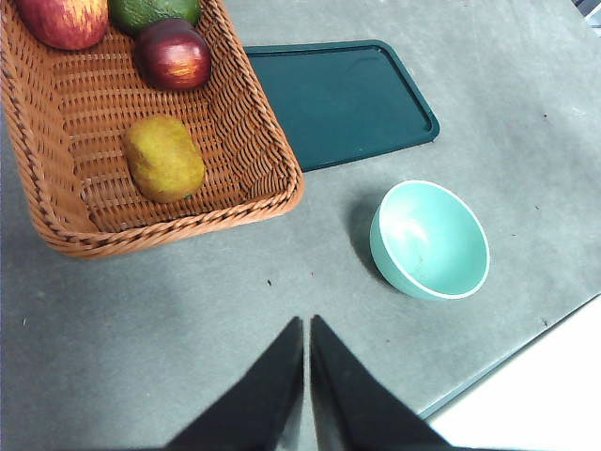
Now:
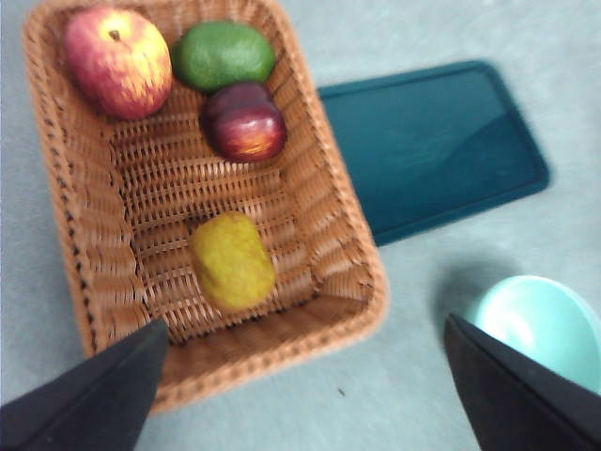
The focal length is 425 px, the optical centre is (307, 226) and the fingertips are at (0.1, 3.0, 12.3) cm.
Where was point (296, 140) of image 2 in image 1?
[221, 72]
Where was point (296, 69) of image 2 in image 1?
[219, 13]
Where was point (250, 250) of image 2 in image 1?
[181, 141]
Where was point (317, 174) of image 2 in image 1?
[240, 96]
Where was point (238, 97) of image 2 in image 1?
[167, 25]
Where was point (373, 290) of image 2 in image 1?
[291, 179]
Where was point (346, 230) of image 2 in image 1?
[267, 136]
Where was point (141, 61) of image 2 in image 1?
out of view
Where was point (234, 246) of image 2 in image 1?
[167, 136]
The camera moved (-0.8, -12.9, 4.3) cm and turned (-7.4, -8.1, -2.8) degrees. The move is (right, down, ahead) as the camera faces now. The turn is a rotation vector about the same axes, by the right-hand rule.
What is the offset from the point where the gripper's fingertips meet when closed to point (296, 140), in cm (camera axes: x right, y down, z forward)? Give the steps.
Same point in image 1: (221, 72)
Lens distortion: small
Without the rotation = (221, 72) rotated by (7.4, 8.1, 2.8) degrees = (288, 7)
Disparity in y = 7 - 140 = -133 px
Pixels from centre = 7 - 226 = -219 px
Depth = (focal length × move down - pixels from centre × move ahead) / disparity = (425 × (-12.9) - (-219) × 4.3) / (-133) = (-5482.5 - (-941.7)) / (-133) = -4540.8 / (-133) = 34.1 cm
Right of the camera = (x - centre x) × depth / focal length = (296 - 307) × 34.1 / 425 = -0.9 cm
Down from the camera = (y - centre y) × depth / focal length = (140 - 226) × 34.1 / 425 = -6.9 cm
Offset = (right, down, depth) - fingertips = (-0.9, -6.9, 34.1) - (0.1, 3.0, 12.3) = (-1.0, -9.9, 21.8) cm
Between the fingers? no
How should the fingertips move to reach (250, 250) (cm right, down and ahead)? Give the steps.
Same point in image 1: (181, 141)
Lens distortion: small
Without the rotation = (181, 141) rotated by (7.4, 8.1, 2.8) degrees = (247, 81)
Disparity in y = 81 - 250 = -169 px
Pixels from centre = 81 - 226 = -145 px
Depth = (focal length × move down - pixels from centre × move ahead) / disparity = (425 × (-12.9) - (-145) × 4.3) / (-169) = (-5482.5 - (-623.5)) / (-169) = -4859 / (-169) = 28.8 cm
Right of the camera = (x - centre x) × depth / focal length = (250 - 307) × 28.8 / 425 = -3.9 cm
Down from the camera = (y - centre y) × depth / focal length = (250 - 226) × 28.8 / 425 = 1.6 cm
Offset = (right, down, depth) - fingertips = (-3.9, 1.6, 28.8) - (0.1, 3.0, 12.3) = (-4.0, -1.4, 16.5) cm
Between the fingers? no
